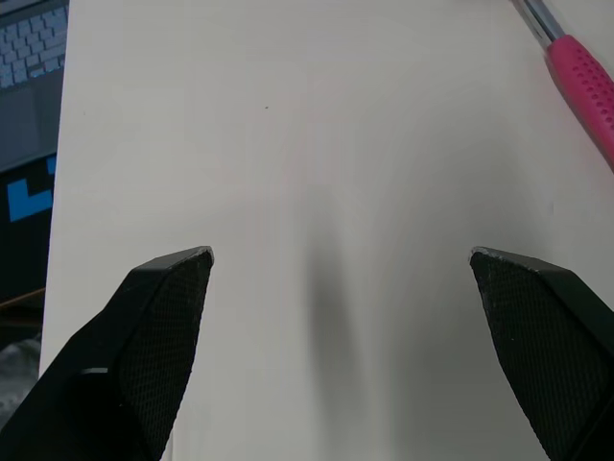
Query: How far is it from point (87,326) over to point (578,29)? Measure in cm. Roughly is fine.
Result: Just about 28 cm.
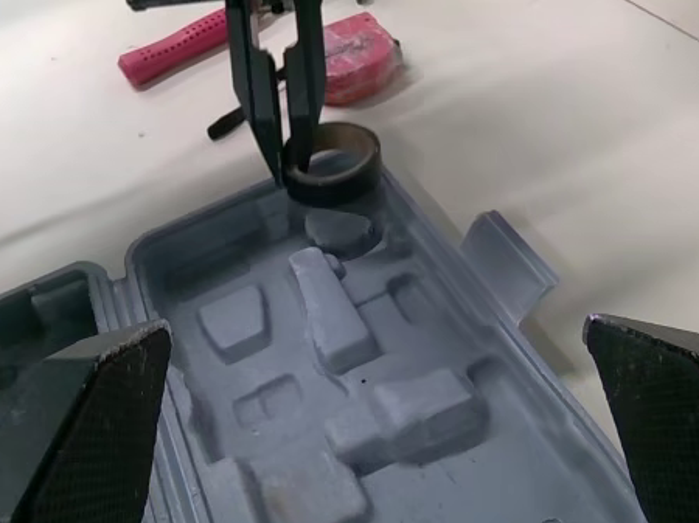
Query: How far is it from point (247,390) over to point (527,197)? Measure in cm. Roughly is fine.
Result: Just about 15 cm.
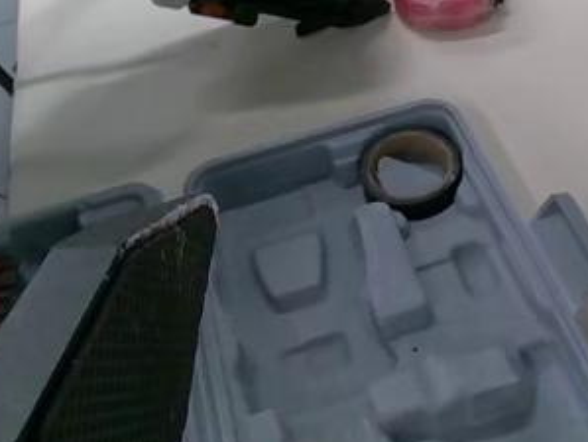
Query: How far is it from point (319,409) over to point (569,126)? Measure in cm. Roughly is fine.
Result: Just about 17 cm.
